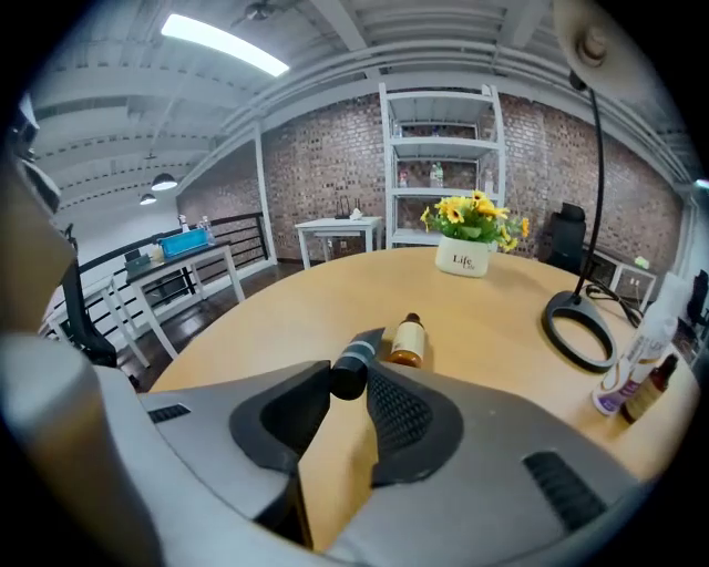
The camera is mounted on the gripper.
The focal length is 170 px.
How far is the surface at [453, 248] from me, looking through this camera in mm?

330 mm

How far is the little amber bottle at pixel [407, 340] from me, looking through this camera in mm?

153 mm

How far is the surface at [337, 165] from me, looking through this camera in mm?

2009 mm

